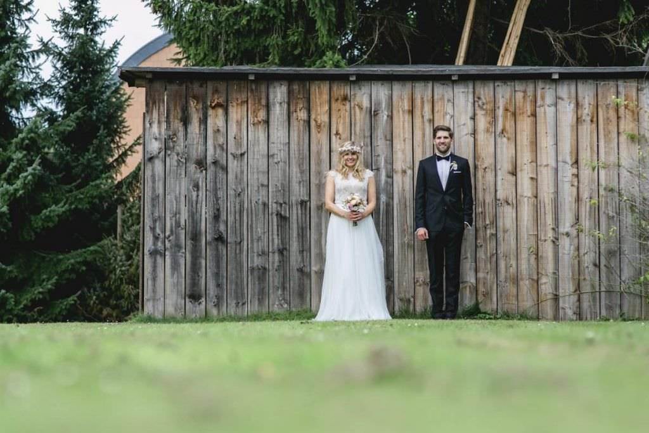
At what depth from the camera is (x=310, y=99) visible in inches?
426

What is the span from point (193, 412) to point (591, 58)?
1458 cm

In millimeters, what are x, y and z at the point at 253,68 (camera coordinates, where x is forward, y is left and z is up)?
(10727, 789, 1648)

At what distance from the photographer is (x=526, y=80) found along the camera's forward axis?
10.7 m

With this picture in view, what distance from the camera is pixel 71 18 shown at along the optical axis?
15766 millimetres

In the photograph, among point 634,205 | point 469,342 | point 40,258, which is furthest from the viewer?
point 40,258

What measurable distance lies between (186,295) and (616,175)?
492cm

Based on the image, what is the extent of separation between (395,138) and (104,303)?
19.1 ft

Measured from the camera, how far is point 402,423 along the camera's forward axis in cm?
258

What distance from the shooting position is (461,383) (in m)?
3.31

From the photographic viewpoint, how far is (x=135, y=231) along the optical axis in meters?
14.1

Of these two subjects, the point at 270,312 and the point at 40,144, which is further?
the point at 40,144

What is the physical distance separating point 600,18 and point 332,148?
276 inches

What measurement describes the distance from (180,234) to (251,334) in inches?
173

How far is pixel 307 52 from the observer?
14766 mm

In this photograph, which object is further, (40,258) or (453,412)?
(40,258)

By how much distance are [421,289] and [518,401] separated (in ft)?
25.2

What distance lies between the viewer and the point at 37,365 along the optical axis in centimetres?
400

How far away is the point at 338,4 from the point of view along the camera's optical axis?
14703 millimetres

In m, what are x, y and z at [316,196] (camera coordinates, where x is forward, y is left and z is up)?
(10.73, 0.09, 0.22)

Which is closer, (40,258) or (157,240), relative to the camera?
(157,240)

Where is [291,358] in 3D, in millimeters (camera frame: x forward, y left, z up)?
(4039, 137, -597)

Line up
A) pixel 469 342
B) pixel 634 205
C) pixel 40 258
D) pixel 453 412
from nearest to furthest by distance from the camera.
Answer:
pixel 453 412 < pixel 469 342 < pixel 634 205 < pixel 40 258
